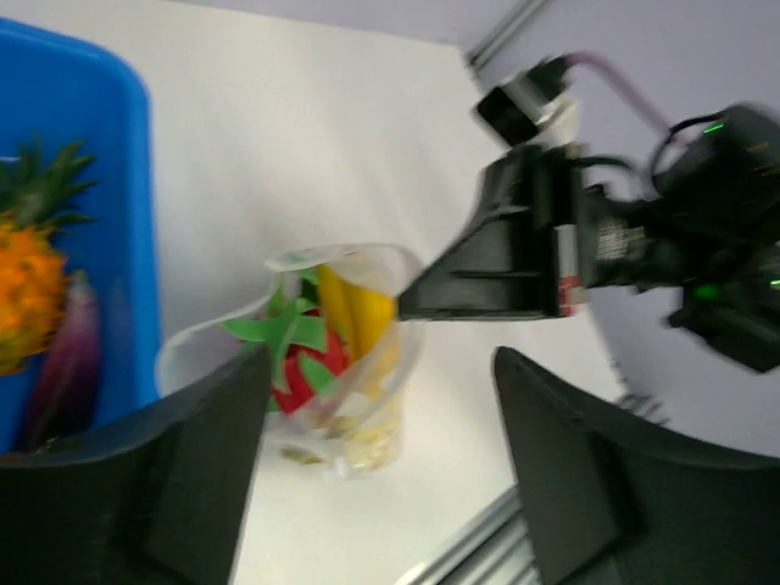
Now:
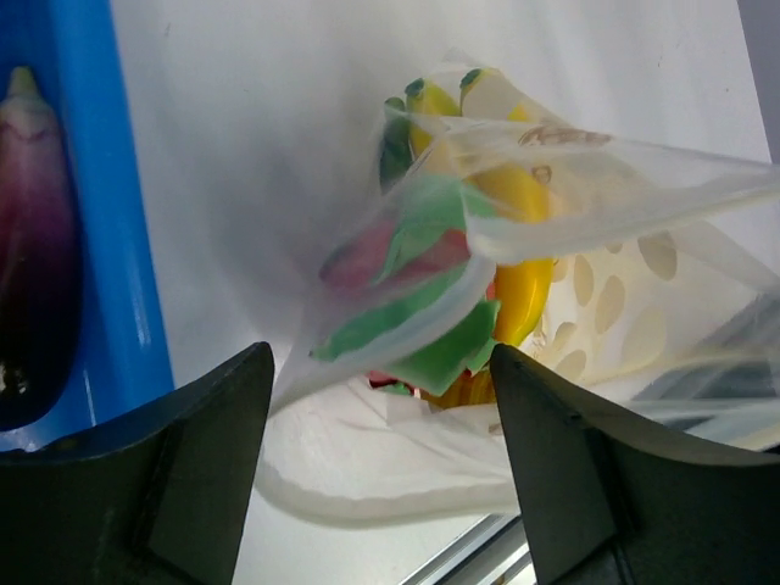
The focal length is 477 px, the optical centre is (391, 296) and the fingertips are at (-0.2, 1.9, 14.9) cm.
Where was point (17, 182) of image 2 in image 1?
[73, 330]
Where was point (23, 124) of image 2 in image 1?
[80, 299]
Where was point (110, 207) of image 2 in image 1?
[147, 335]
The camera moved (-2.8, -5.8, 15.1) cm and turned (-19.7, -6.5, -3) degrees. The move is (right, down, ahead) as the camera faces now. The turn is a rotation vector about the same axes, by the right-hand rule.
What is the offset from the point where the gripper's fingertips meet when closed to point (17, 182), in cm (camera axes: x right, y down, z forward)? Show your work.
Same point in image 1: (73, 330)
Lens distortion: small
Without the rotation = (73, 330) rotated by (19.7, 6.5, 3) degrees = (138, 151)
Shift in x = 138 - 17 = 121 px
Pixels from centre = 138 - 391 = -253 px
Depth = (focal length * move right - pixels from centre * move ahead) / shift = (477 * (-2.8) - (-253) * 15.1) / 121 = (-1335.6 - (-3820.3)) / 121 = 2484.7 / 121 = 20.5 cm
Right of the camera: about -16.3 cm
Down from the camera: about -5.0 cm
Offset = (right, down, depth) - fingertips = (-16.3, -5.0, 20.5) - (-0.2, 1.9, 14.9) = (-16.1, -6.9, 5.6) cm
Between the fingers? no
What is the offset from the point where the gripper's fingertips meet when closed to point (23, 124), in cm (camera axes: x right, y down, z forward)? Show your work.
Same point in image 1: (80, 299)
Lens distortion: small
Without the rotation = (80, 299) rotated by (19.7, 6.5, 3) degrees = (140, 119)
Shift in x = 140 - 23 = 117 px
Pixels from centre = 140 - 391 = -251 px
Depth = (focal length * move right - pixels from centre * move ahead) / shift = (477 * (-2.8) - (-251) * 15.1) / 117 = (-1335.6 - (-3790.1)) / 117 = 2454.5 / 117 = 21.0 cm
Right of the camera: about -16.5 cm
Down from the camera: about -7.7 cm
Offset = (right, down, depth) - fingertips = (-16.5, -7.7, 21.0) - (-0.2, 1.9, 14.9) = (-16.3, -9.6, 6.1) cm
Between the fingers? no
